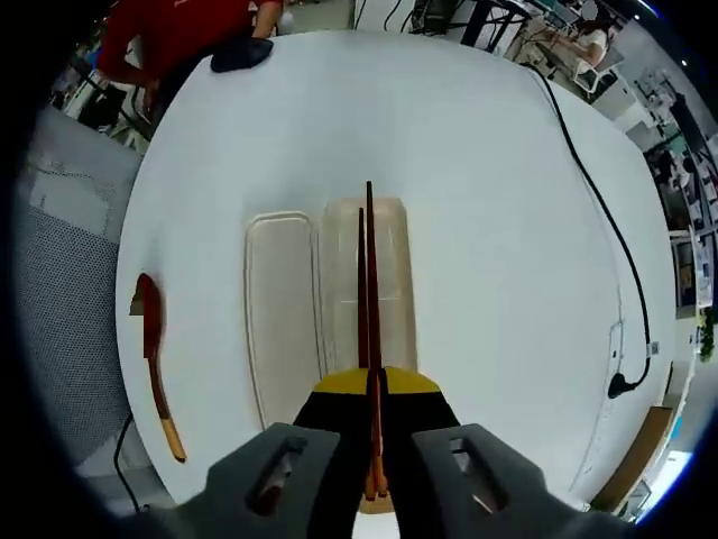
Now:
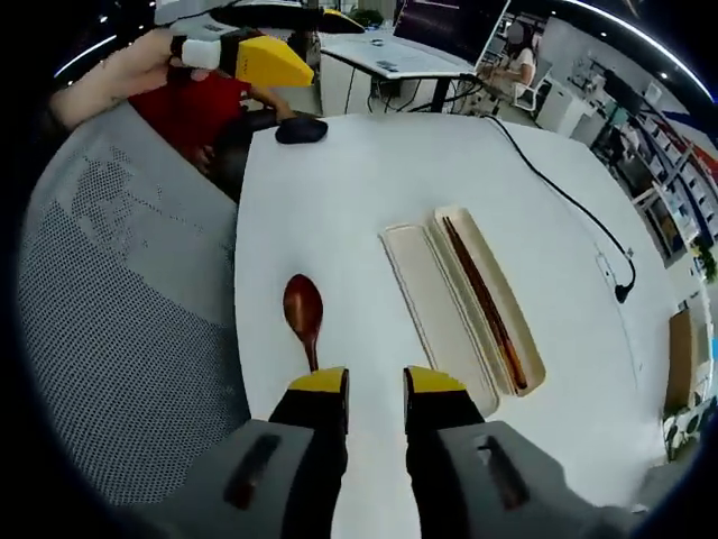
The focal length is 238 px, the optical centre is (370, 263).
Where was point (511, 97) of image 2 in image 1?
[570, 70]
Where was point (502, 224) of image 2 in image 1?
[484, 237]
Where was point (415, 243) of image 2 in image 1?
[293, 247]
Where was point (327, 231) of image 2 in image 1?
[192, 207]
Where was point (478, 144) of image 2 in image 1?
[500, 92]
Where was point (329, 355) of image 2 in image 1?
[169, 370]
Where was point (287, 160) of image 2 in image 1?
[207, 94]
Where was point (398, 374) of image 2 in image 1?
[228, 421]
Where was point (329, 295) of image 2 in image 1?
[173, 302]
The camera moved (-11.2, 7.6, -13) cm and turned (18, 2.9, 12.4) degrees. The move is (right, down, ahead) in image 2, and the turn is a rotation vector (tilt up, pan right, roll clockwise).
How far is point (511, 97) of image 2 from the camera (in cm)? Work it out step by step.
In image 1: (570, 70)
Lens distortion: too large to triangulate
Depth: about 144.9 cm
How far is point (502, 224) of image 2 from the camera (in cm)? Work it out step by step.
In image 1: (484, 237)
Lens distortion: too large to triangulate
Depth: about 31.0 cm
